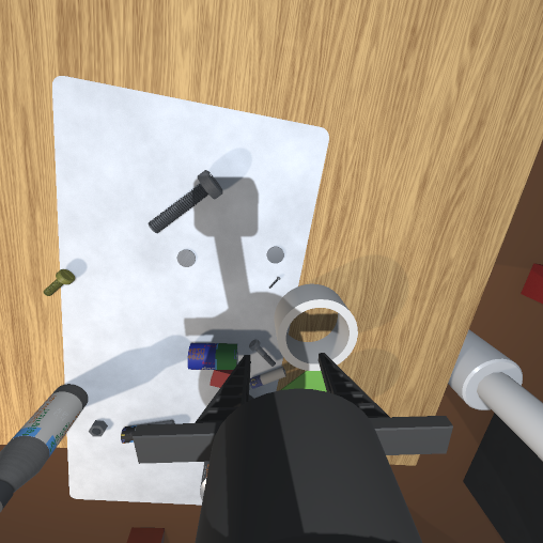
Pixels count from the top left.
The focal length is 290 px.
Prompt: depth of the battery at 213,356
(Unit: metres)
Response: Roughly 0.366 metres.

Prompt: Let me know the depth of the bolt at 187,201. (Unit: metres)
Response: 0.312 metres or so.

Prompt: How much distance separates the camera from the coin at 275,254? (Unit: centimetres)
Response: 35.8 centimetres, roughly.

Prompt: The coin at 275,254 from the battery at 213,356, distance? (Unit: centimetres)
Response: Approximately 14.9 centimetres.

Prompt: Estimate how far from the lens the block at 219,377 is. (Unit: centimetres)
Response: I'd say 39.6 centimetres.

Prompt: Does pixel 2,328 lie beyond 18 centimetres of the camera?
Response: yes

